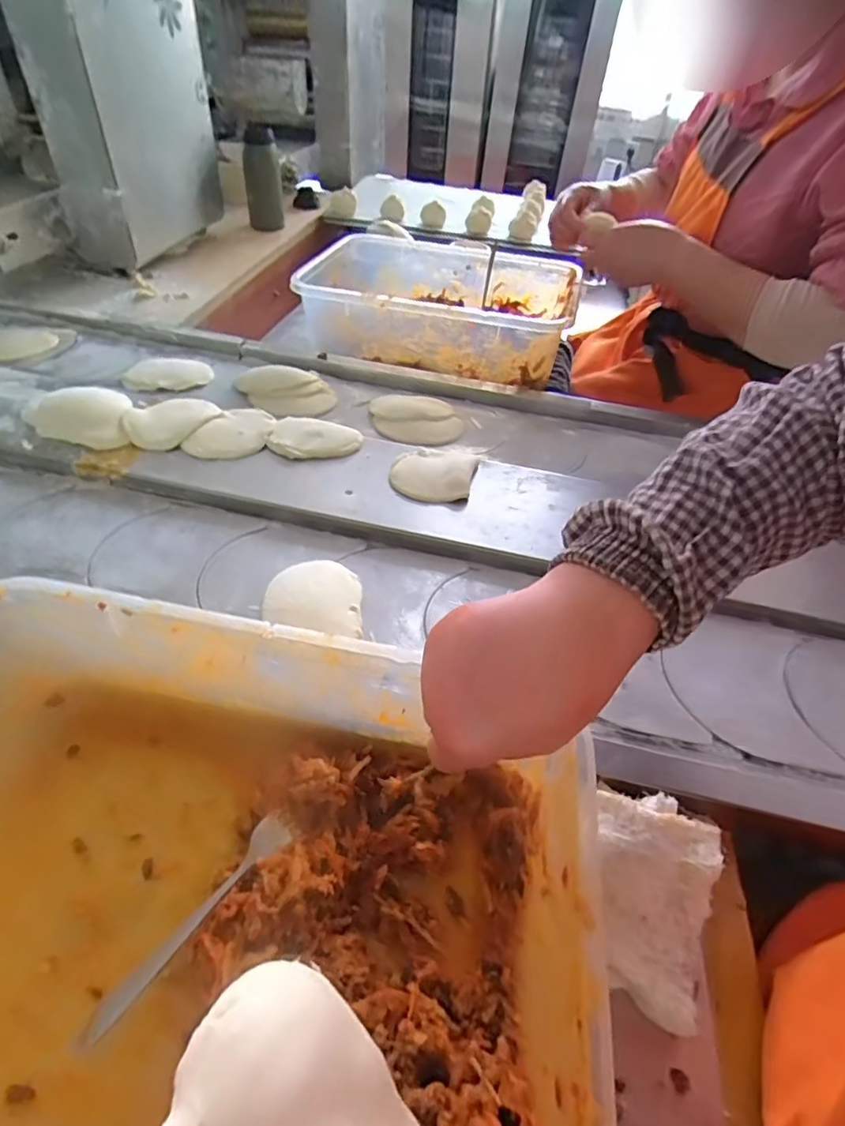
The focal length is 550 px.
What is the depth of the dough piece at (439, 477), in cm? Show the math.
Edges: (388, 477), (474, 477)
Real span ≈ 9.0 cm
Span in pixels = 474 - 388 = 86 px
Distance = focal length · real span / span in pixels = 550 · 9.0 / 86 = 57.6 cm
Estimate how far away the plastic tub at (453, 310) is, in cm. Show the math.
Edges: (291, 277), (568, 326)
Real span ≈ 42.4 cm
Span in pixels = √((568 - 291)² + (326 - 277)²) = 281 px
Distance = focal length · real span / span in pixels = 550 · 42.4 / 281 = 83.0 cm
